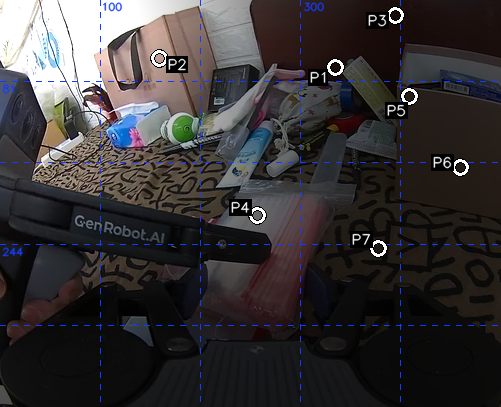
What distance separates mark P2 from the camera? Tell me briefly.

Roughly 47.3cm.

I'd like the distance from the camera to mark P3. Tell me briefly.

Approximately 29.8cm.

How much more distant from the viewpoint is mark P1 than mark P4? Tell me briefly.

Mark P1 is farther by 26.4cm.

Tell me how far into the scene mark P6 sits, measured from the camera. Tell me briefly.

Close to 17.4cm.

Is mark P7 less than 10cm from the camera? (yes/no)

No.

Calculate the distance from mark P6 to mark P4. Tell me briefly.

My estimate is 18.5cm.

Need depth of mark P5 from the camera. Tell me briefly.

16.6cm.

